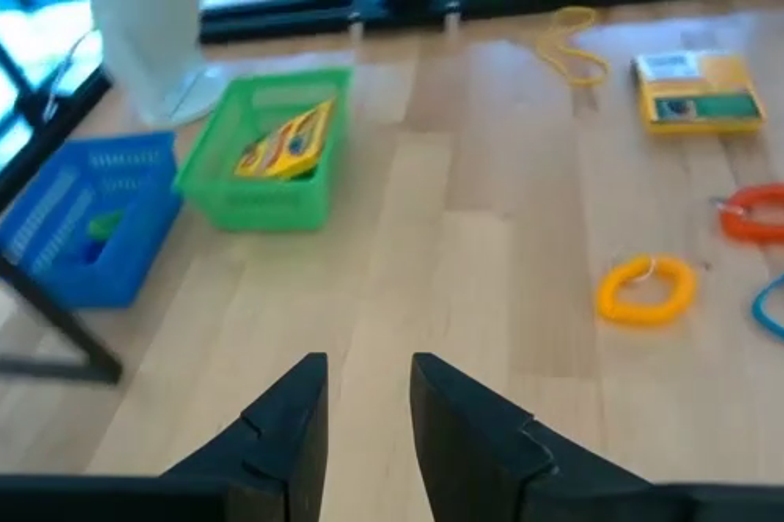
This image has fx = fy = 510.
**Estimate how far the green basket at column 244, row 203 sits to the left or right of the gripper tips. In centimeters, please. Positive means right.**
-6.7

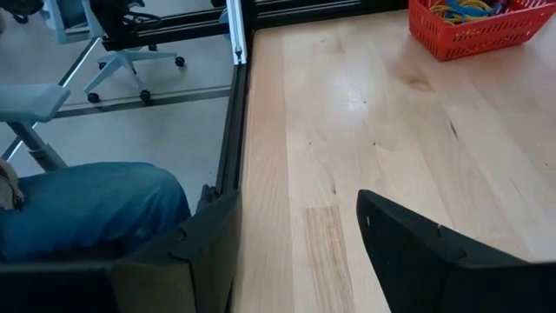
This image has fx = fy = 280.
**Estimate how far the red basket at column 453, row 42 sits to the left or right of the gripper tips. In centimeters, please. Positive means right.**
+21.1

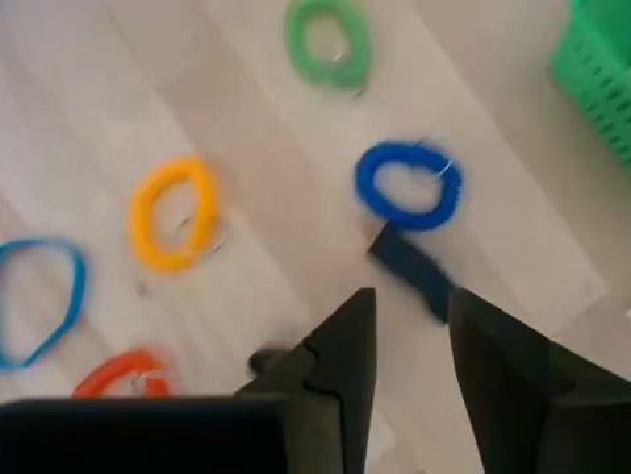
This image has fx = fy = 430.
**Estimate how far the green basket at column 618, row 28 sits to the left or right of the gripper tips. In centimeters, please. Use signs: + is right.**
+12.6

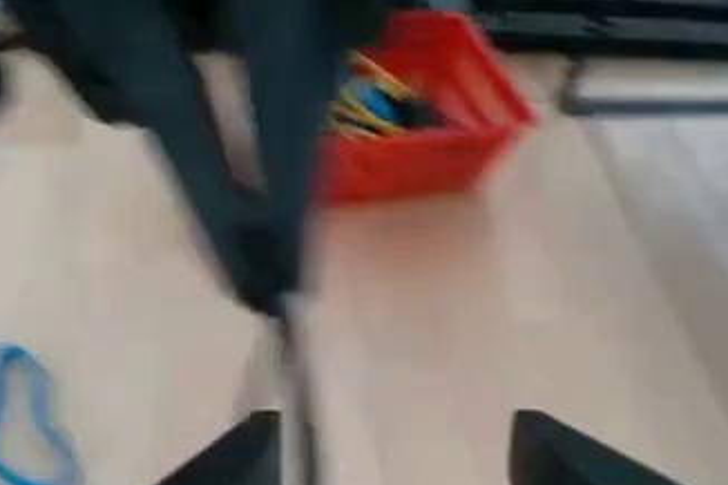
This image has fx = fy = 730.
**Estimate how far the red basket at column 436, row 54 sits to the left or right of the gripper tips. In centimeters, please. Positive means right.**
+5.5

